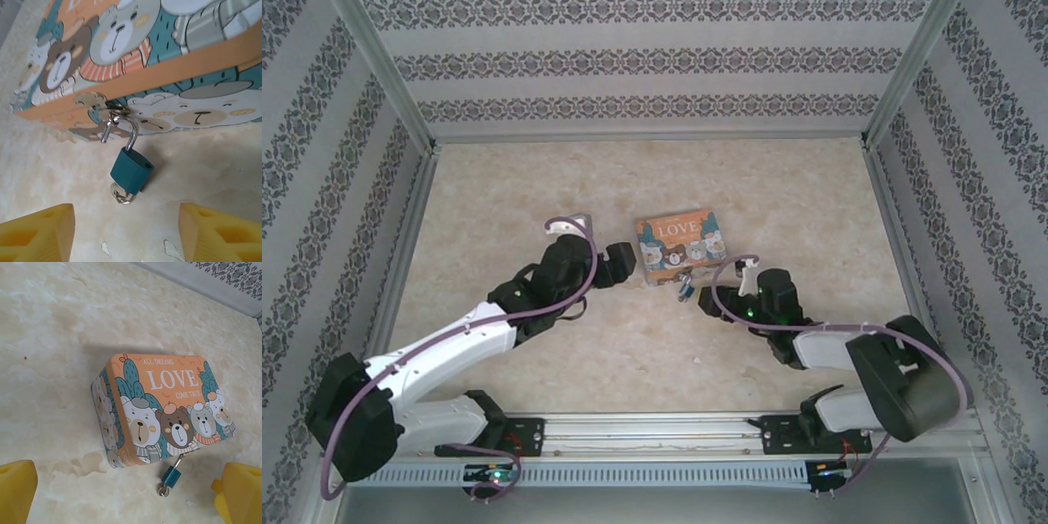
The straight-line distance between the gripper tips and the teal padlock near column 132, row 170 is 5 cm.
Measured at the fingertips, my distance to the key near column 123, row 193 is 6 cm.
